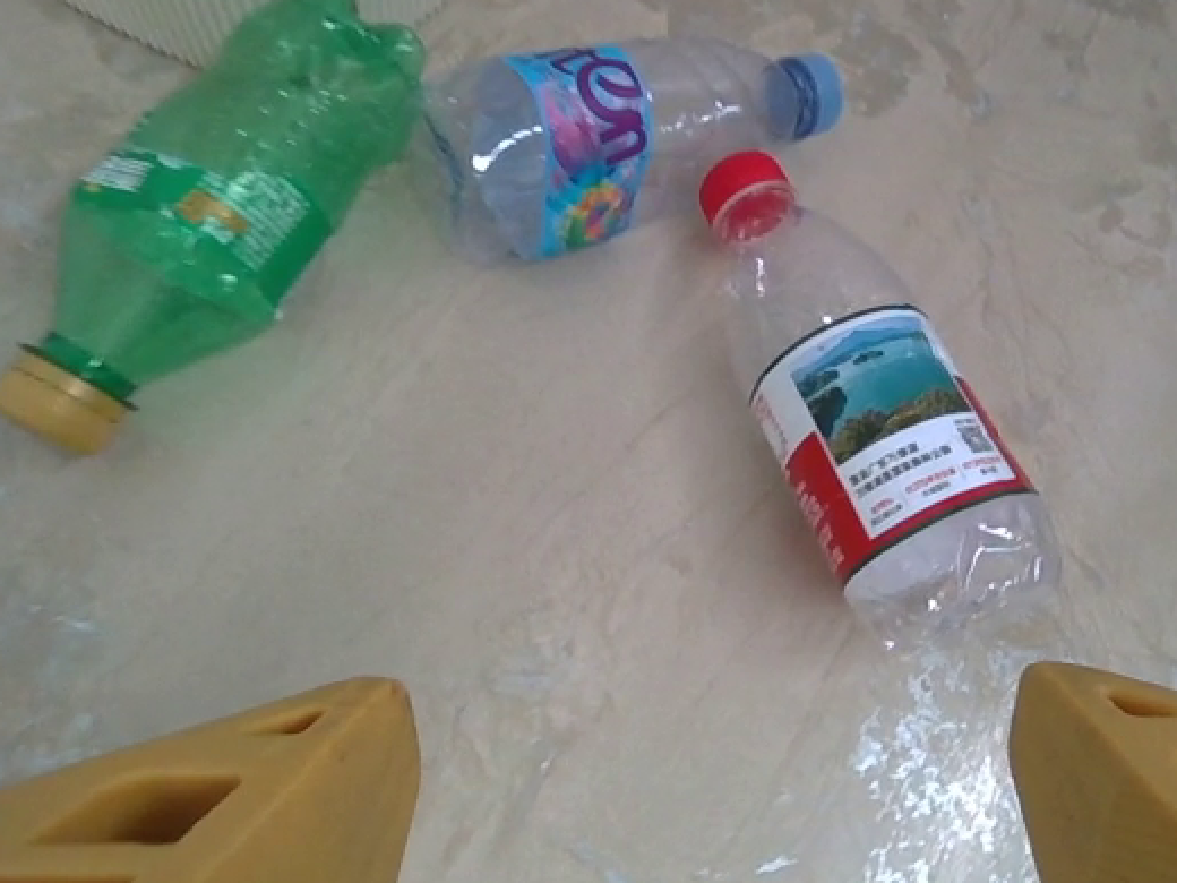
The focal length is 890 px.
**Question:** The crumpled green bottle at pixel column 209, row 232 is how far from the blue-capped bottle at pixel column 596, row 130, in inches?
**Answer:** The crumpled green bottle at pixel column 209, row 232 lies at a distance from the blue-capped bottle at pixel column 596, row 130 of about 4.5in.

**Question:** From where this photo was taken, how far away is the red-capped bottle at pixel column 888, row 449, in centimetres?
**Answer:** Along the camera's viewing axis, the red-capped bottle at pixel column 888, row 449 is 23.9cm out.

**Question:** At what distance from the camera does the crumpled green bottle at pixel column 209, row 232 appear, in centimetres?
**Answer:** The crumpled green bottle at pixel column 209, row 232 sits 24.0cm from the camera.

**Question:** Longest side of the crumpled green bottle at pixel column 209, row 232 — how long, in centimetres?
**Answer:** Tip to tip, the crumpled green bottle at pixel column 209, row 232 measures about 15.5cm.

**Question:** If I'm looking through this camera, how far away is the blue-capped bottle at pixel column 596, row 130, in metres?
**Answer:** From the lens, the blue-capped bottle at pixel column 596, row 130 is about 0.271m away.

